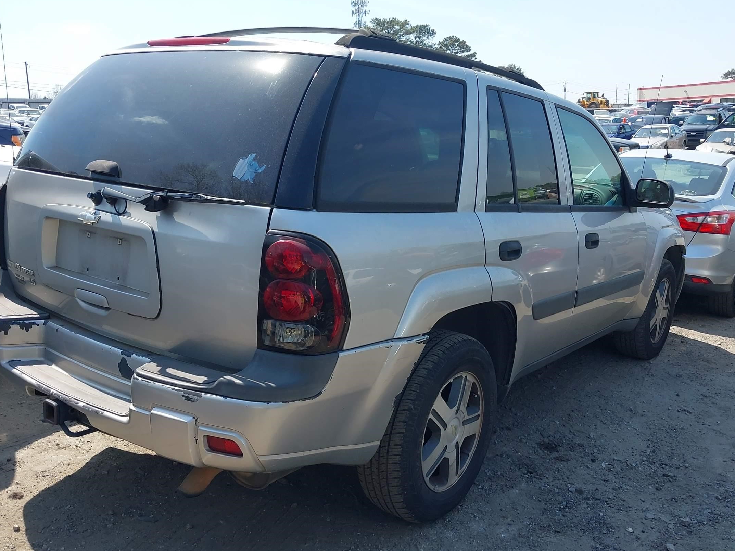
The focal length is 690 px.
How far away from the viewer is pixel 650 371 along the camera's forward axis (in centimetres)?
538

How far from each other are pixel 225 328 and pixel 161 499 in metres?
1.29

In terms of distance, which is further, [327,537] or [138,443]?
[327,537]

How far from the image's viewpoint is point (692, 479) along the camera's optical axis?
369cm

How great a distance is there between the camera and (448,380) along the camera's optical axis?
3025mm

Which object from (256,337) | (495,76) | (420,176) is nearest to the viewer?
(256,337)

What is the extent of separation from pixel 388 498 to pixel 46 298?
5.68 feet

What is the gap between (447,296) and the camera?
9.48ft

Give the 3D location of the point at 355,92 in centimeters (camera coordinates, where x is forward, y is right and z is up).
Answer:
(272, -4, 71)

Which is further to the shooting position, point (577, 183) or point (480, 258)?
point (577, 183)

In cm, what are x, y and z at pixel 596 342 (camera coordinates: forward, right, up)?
(593, 198, -58)

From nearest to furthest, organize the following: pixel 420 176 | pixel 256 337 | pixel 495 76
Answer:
pixel 256 337 → pixel 420 176 → pixel 495 76

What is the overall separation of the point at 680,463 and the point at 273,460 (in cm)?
260

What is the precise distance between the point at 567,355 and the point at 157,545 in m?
3.54

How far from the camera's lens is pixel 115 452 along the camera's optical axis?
147 inches

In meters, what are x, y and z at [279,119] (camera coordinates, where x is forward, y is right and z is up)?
(2.54, -0.32, 0.57)

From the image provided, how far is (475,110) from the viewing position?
131 inches

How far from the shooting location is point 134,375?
2521mm

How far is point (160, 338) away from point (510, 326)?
1.75m

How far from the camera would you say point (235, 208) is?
2466 millimetres

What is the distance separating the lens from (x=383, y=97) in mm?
2859

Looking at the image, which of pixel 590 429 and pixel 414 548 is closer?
pixel 414 548

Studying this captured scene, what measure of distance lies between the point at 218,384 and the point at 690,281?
18.8ft
